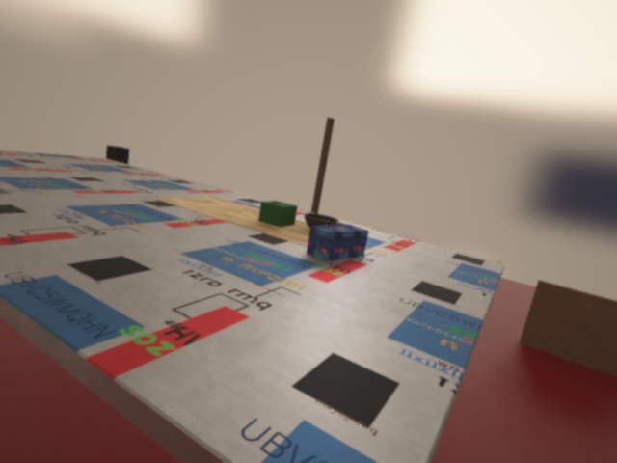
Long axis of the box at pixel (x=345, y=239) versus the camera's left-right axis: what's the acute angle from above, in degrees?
45°
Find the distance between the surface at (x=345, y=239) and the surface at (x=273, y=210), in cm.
29 cm
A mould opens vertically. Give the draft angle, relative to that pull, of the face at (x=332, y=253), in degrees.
1°
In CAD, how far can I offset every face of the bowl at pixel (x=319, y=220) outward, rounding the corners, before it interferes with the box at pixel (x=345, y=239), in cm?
14 cm
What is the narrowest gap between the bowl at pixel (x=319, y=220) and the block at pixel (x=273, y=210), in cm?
2 cm
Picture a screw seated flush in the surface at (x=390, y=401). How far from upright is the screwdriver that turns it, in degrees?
0°
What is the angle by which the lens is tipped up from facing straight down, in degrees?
78°
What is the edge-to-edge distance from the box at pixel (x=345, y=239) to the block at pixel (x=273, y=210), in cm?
20 cm
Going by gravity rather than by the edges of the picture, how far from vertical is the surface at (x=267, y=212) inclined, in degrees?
0°
